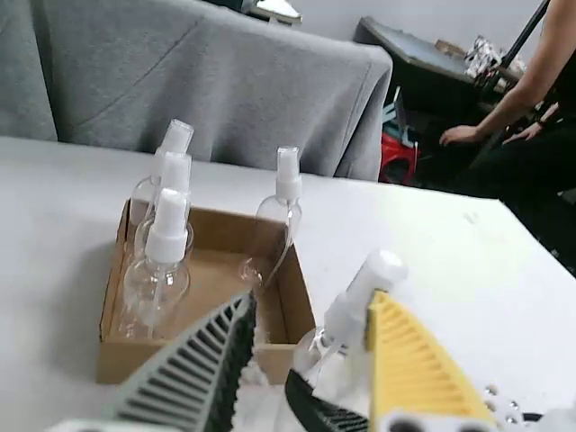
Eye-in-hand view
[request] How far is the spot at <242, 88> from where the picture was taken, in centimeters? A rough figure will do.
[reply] 54cm
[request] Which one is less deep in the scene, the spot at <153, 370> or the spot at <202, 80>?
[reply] the spot at <153, 370>
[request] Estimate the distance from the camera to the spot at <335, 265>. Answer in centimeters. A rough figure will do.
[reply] 49cm
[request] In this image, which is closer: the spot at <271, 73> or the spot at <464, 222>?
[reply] the spot at <271, 73>
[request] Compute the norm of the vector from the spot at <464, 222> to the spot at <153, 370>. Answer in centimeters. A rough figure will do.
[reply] 68cm
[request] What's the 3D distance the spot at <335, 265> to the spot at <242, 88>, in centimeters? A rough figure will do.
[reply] 26cm
